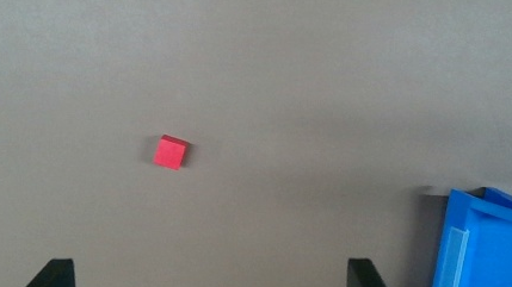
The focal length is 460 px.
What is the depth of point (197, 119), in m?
0.61
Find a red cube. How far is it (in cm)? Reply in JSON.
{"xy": [170, 154], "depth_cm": 60.7}
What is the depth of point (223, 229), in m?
0.63
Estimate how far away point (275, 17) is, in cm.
60.7
